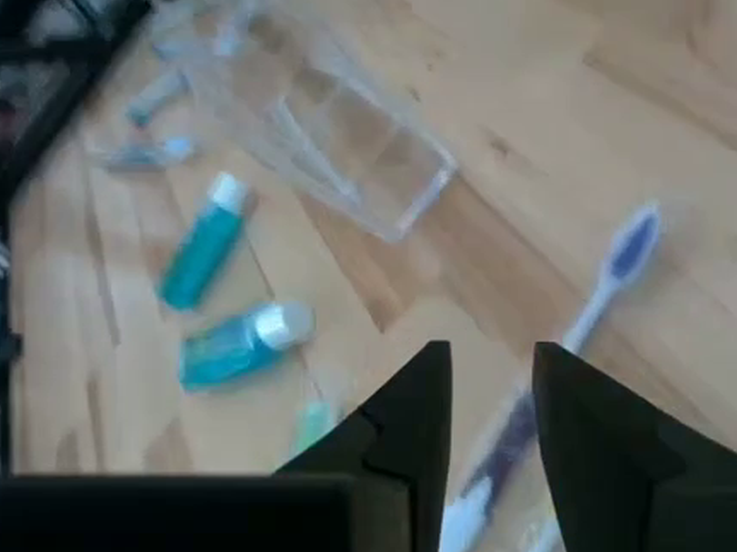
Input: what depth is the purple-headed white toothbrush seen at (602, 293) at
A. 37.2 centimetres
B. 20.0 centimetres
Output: B
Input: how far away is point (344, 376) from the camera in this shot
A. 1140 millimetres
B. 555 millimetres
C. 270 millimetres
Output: C
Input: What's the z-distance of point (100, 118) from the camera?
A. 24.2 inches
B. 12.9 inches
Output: A
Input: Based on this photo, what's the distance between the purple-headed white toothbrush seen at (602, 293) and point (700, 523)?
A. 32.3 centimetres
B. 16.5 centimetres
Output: B
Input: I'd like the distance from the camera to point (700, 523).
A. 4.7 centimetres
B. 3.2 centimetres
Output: A
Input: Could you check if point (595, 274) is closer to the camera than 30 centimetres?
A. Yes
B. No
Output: A
